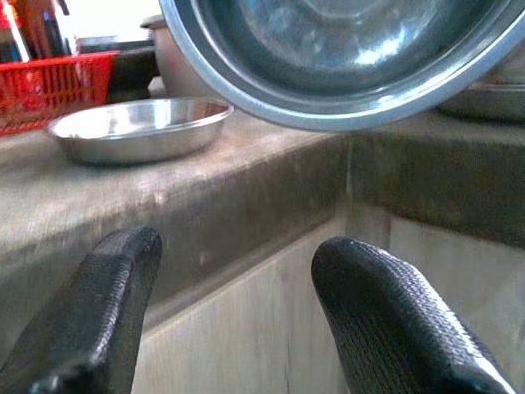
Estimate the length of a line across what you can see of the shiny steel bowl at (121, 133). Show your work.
Real span ≈ 14.0 cm
Edge pixels: (58, 140), (223, 122)
Span in pixels = √((223 - 58)² + (140 - 122)²) = 166 px
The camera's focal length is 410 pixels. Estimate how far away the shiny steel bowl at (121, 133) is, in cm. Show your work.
Distance from the camera = focal length × real span / span in pixels = 410 × 14.0 / 166 = 34.6 cm
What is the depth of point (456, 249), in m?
0.389
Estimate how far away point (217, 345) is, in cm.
35.1
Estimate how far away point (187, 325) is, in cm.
31.8
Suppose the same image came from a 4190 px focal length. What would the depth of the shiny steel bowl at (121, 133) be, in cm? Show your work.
Distance from the camera = focal length × real span / span in pixels = 4190 × 14.0 / 166 = 353.4 cm
